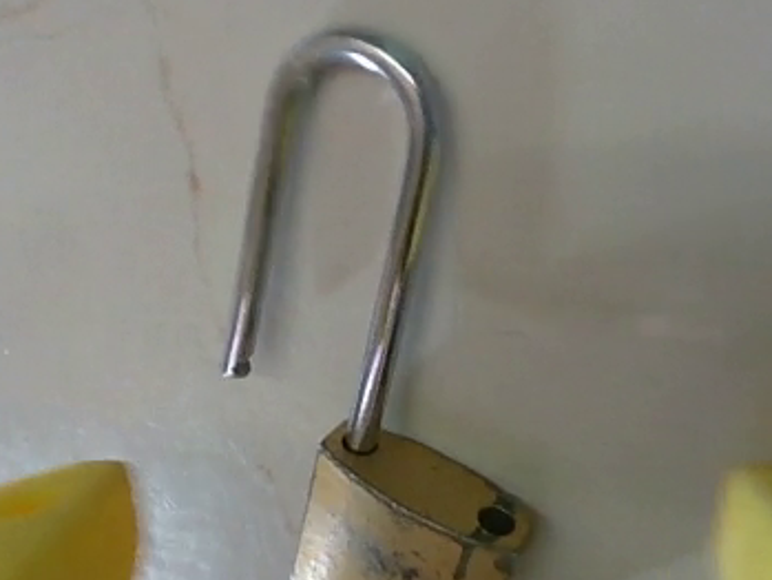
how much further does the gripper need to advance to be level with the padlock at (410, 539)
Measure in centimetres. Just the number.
0.9

